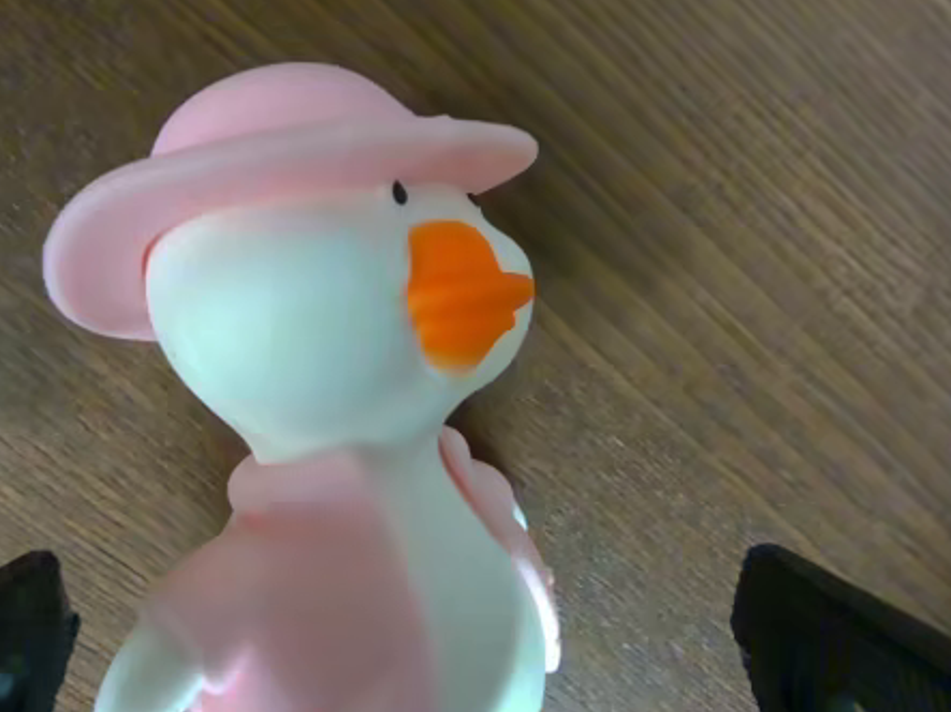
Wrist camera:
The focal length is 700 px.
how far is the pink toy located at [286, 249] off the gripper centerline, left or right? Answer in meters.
About 0.014 meters left.
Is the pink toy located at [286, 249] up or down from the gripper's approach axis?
Go up.
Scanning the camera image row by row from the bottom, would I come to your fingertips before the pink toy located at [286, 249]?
Yes.
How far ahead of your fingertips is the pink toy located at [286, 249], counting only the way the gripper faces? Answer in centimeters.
That'd be 0.8 centimeters.
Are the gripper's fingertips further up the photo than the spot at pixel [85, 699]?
Yes.
